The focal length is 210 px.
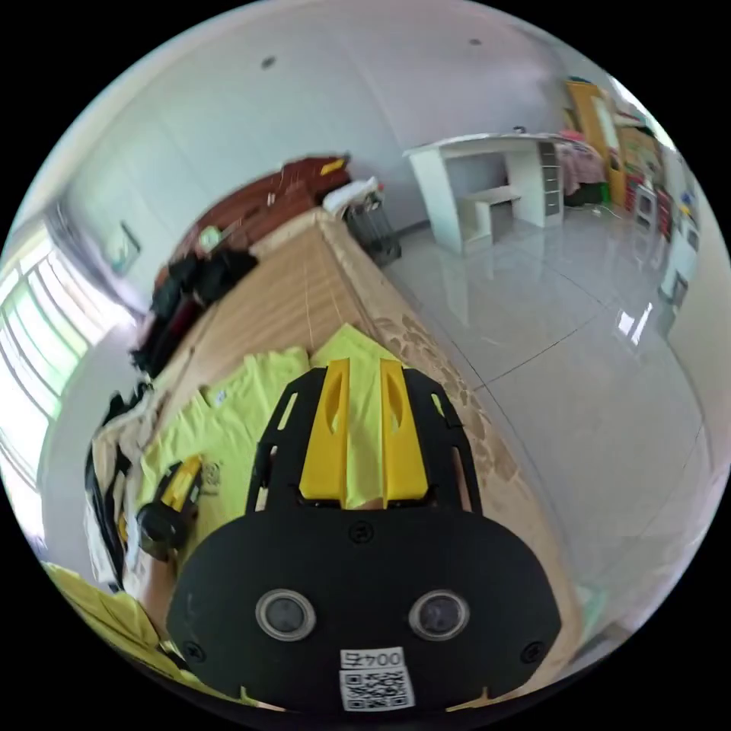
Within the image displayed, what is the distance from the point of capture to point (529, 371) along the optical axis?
720 millimetres

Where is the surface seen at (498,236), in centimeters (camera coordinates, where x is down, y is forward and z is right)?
(-107.6, 131.4, 103.6)

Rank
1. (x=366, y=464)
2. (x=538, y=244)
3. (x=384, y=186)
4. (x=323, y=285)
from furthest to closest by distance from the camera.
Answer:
(x=384, y=186), (x=538, y=244), (x=323, y=285), (x=366, y=464)

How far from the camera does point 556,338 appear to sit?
0.732 m

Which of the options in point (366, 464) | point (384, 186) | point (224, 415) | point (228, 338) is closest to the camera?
point (366, 464)

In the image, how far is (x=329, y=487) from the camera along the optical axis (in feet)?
0.198

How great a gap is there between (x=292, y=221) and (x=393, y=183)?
96.1 cm

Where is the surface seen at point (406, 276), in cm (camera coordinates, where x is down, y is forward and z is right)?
(-67.2, 139.9, 27.4)

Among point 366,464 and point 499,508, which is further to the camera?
point 366,464

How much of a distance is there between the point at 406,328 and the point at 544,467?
2.229ft

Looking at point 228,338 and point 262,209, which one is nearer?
point 228,338

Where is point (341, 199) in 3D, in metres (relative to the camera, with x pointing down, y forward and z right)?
(-1.199, 1.199, -0.183)

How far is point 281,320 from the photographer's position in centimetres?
49.1

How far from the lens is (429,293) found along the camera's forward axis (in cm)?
120.9

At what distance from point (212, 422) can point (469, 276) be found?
55.97 inches

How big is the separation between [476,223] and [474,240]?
6.71 inches

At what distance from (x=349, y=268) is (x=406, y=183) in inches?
69.46

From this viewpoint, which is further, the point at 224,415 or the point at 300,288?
the point at 300,288

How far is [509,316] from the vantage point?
2.949ft

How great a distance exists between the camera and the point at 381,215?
4.417 feet

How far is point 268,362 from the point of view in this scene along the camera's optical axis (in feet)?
1.266

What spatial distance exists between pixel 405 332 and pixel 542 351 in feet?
2.634

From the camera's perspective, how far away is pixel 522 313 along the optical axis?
0.876 m
